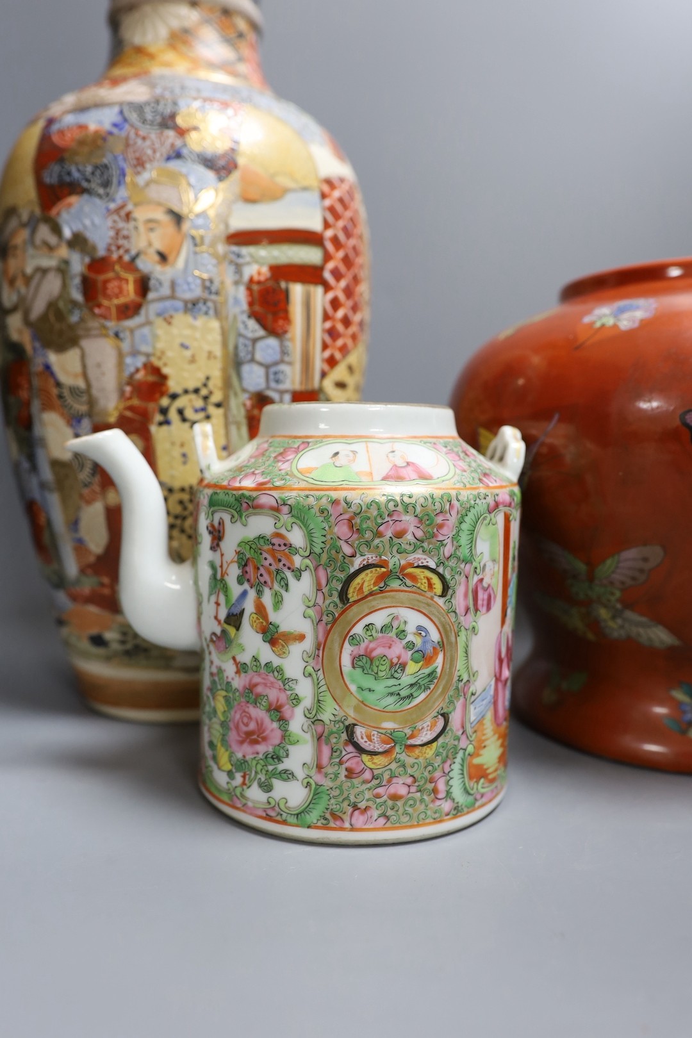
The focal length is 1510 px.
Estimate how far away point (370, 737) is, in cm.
45.8
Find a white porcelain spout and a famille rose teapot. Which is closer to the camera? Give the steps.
White porcelain spout: at (147, 547), depth ≈ 50.8 cm
Famille rose teapot: at (337, 614), depth ≈ 45.4 cm
Depths: 45.4 < 50.8
Closer: famille rose teapot
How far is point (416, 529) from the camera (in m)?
0.45
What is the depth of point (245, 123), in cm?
55.0
